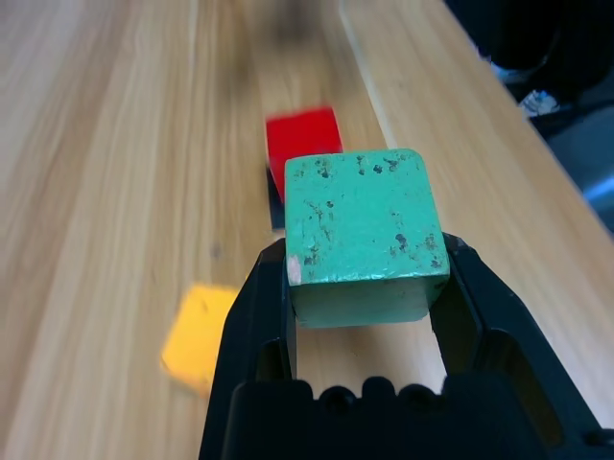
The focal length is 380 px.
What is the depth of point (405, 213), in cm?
10.1
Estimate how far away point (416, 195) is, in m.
0.10
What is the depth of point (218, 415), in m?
0.07
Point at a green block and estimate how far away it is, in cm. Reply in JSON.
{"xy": [367, 263], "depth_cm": 9.4}
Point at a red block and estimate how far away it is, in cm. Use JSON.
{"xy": [305, 133], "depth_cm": 21.0}
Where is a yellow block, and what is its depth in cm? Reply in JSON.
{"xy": [193, 342], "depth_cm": 15.4}
